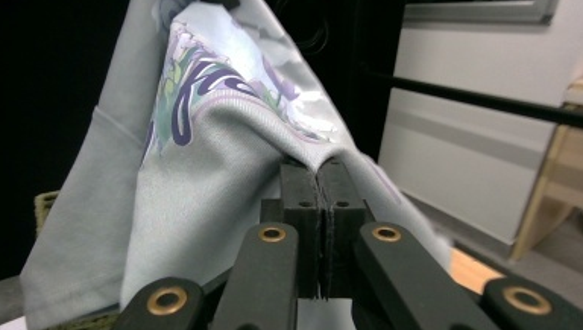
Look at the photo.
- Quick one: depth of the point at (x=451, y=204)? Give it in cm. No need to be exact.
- 156 cm, roughly.
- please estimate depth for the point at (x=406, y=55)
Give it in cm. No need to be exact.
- 156 cm or so.
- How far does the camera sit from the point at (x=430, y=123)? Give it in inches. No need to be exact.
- It's 61 in away.
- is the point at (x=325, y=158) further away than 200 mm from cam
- No
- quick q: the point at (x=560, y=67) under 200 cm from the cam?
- Yes
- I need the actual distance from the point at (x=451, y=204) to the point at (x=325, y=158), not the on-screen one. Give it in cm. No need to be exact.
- They're about 165 cm apart.
